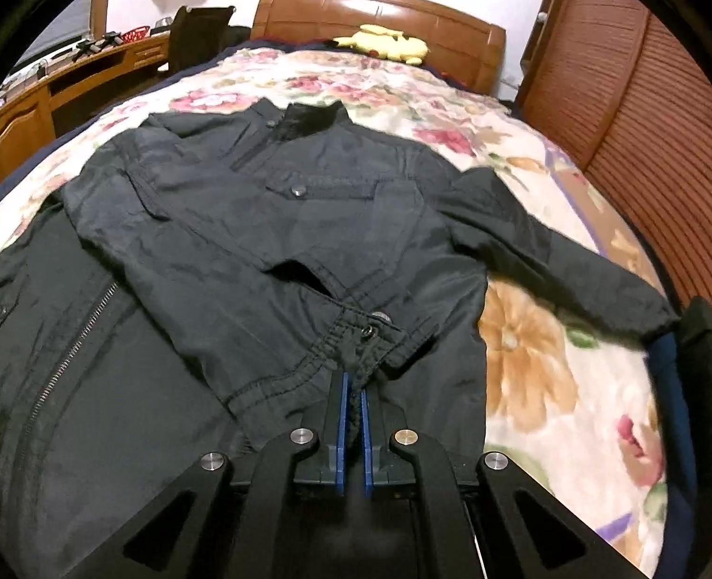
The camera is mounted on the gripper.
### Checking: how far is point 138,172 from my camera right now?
0.214 metres

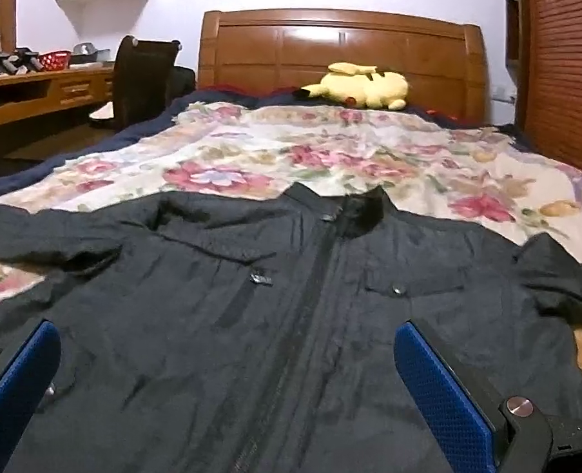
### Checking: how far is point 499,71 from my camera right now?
1.661 metres

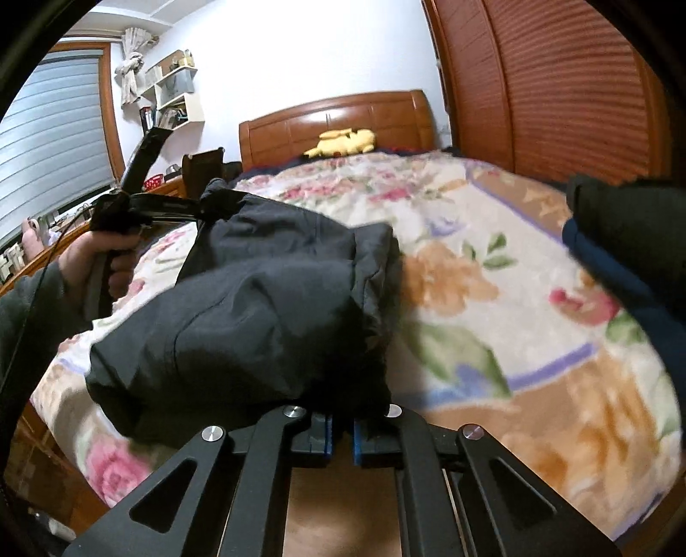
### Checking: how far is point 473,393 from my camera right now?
0.130 metres

